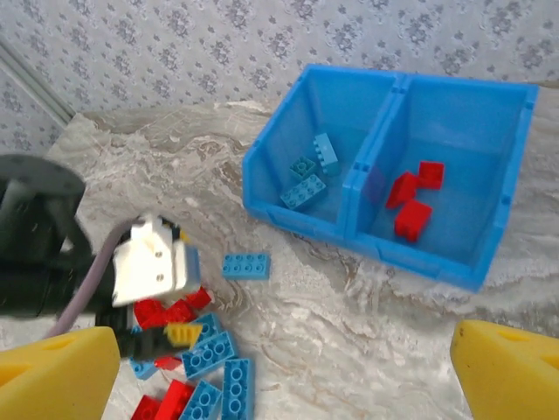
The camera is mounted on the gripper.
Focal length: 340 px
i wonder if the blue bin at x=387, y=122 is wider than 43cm nope
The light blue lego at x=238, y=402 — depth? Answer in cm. 38cm
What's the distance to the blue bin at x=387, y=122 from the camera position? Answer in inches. 17in
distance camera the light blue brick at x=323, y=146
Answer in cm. 53cm
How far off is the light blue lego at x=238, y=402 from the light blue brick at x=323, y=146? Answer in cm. 37cm
